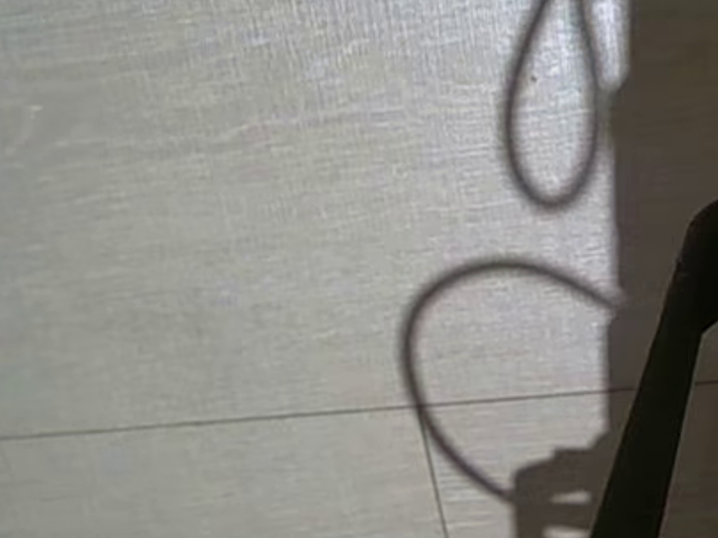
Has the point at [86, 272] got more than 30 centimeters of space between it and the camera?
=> yes
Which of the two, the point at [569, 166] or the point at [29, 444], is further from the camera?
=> point at [29, 444]
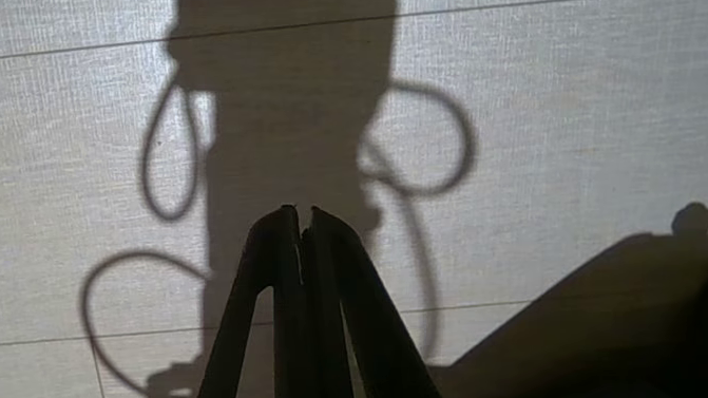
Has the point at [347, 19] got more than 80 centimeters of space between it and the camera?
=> no
